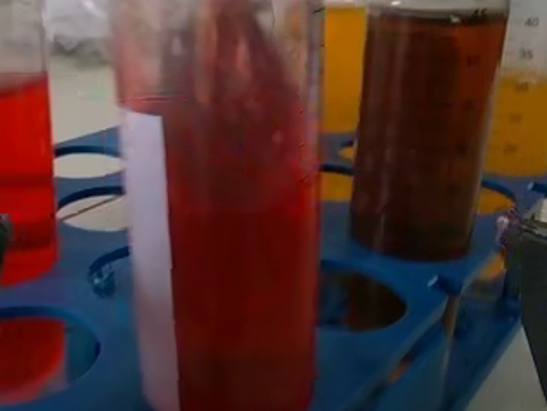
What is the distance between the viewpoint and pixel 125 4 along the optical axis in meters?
0.085

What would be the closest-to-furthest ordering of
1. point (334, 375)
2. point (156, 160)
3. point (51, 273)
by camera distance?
point (156, 160) → point (334, 375) → point (51, 273)

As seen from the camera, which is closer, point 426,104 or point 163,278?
point 163,278

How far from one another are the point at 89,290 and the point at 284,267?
0.052 metres

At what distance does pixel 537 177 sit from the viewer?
21.2 cm

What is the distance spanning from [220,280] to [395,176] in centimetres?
7.0

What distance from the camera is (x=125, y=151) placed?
0.309 feet

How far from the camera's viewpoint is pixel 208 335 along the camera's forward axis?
9.7 centimetres

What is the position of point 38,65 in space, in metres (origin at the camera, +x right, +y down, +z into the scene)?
(-0.045, -0.027, 0.128)

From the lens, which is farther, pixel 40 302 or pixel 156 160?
pixel 40 302

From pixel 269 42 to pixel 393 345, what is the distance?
0.064 metres

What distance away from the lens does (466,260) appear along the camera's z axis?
0.159 meters

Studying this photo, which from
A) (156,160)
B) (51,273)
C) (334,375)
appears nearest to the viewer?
(156,160)

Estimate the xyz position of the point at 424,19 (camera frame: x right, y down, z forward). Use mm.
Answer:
(30, -37, 141)

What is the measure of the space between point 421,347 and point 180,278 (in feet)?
0.205

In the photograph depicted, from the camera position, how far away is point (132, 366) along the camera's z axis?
0.367 feet

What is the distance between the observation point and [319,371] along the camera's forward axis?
4.61 inches

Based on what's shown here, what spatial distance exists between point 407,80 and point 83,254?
7.7 centimetres

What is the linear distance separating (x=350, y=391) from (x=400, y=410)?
0.025m

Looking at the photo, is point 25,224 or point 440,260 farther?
point 440,260

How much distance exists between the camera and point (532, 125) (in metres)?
0.210

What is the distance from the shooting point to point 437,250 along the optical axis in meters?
0.157

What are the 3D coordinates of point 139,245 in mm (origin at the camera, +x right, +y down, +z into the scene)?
(-19, 6, 97)
